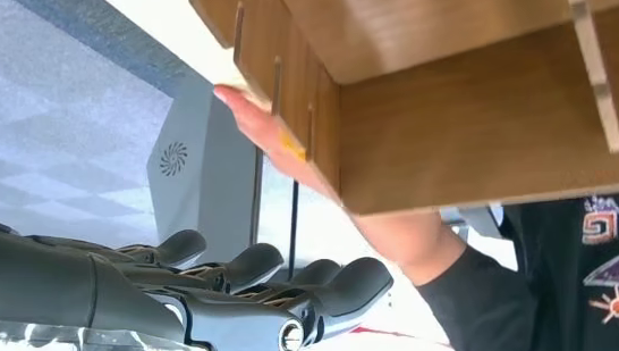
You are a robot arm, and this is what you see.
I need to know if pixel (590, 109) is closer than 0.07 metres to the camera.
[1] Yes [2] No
2
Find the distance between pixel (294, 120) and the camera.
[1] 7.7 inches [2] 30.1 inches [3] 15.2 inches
1
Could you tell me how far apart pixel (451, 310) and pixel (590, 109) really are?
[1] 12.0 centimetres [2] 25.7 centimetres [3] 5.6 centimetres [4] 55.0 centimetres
4
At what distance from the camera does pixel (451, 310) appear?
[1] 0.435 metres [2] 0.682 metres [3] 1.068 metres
2
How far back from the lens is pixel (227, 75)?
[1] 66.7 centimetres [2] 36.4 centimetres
2
